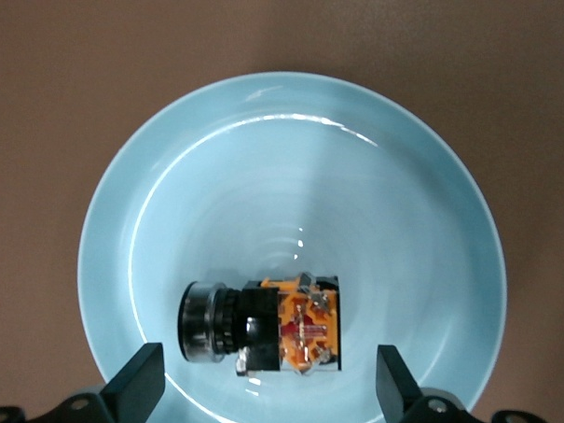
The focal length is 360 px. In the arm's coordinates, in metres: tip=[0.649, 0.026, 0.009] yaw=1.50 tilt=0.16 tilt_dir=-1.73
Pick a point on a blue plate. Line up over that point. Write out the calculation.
Blue plate: at (269, 175)
Spot straight below the gripper: (276, 351)
Gap right in the picture ≈ 0.000 m
Gap up in the picture ≈ 0.085 m
Picture right, in the arm's axes = (cos(yaw), sin(yaw)) = (cos(1.50), sin(1.50)) = (0.071, 0.997)
Picture up, in the arm's axes = (-sin(yaw), cos(yaw)) = (-0.997, 0.071)
Move = gap right × picture right + gap up × picture up = 0.000 × (0.071, 0.997) + 0.085 × (-0.997, 0.071) = (-0.085, 0.006) m
Goal = tip + move = (0.649, 0.026) + (-0.085, 0.006) = (0.564, 0.032) m
Length of the move = √((-0.085)² + 0.006²) = 0.085 m
Already lined up (within 0.02 m)? 0.085 ≥ 0.02, so no
